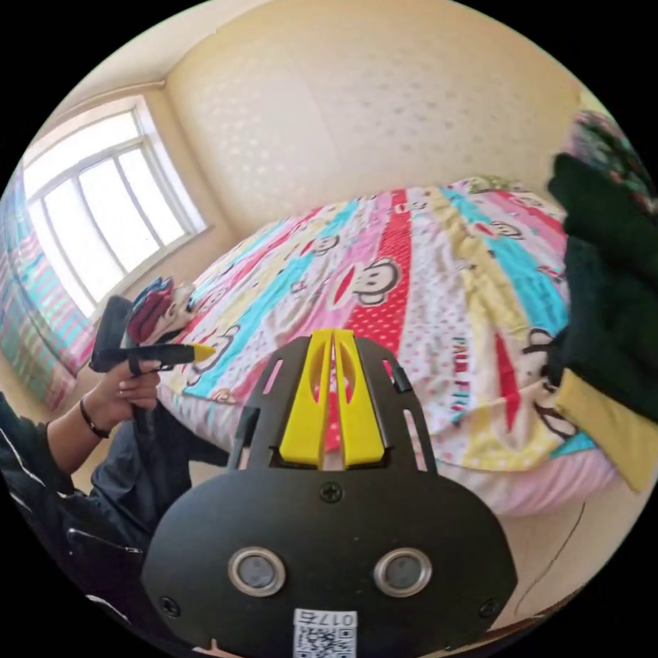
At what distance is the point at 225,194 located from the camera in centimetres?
176.8

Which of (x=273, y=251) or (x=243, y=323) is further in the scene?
(x=273, y=251)

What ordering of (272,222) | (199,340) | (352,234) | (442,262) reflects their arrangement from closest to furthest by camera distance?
(442,262)
(199,340)
(352,234)
(272,222)

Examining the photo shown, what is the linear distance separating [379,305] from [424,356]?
0.154 metres

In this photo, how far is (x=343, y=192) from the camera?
1.496m

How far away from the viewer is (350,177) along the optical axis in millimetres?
1386

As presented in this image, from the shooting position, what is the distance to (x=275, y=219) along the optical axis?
1.870 metres

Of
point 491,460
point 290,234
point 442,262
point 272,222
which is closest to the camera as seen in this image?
point 491,460

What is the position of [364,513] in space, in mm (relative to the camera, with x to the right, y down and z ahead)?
(9, 46, 37)

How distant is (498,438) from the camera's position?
151mm

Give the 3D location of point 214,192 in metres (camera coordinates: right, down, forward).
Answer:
(-1.293, -1.560, 1.770)

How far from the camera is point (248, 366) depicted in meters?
0.374

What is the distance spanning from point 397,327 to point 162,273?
1.974m

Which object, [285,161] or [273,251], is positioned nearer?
[273,251]

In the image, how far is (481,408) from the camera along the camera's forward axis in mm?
187

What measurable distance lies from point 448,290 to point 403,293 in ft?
0.320

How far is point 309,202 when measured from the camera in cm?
165.1

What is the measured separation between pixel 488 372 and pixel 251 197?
2.320 metres

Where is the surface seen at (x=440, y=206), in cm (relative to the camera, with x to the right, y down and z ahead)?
(57.5, -64.2, 84.1)

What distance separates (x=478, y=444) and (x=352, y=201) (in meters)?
1.719

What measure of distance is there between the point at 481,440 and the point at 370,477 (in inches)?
8.26

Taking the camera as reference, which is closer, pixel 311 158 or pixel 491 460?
pixel 491 460

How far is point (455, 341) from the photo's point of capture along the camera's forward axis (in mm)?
278
